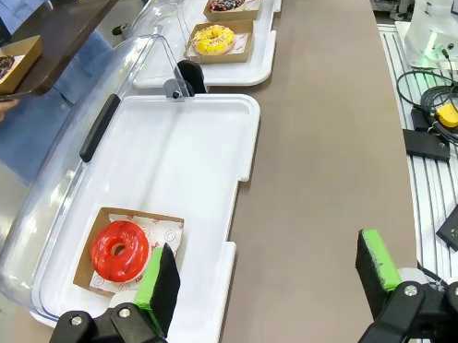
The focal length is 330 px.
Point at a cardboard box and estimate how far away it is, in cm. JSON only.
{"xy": [241, 28], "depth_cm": 78.4}
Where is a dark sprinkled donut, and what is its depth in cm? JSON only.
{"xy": [231, 0], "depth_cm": 84.7}
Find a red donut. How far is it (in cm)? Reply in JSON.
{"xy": [120, 249], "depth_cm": 42.8}
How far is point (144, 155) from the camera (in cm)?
54.9
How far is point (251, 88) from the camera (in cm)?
65.5
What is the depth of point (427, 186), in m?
0.662
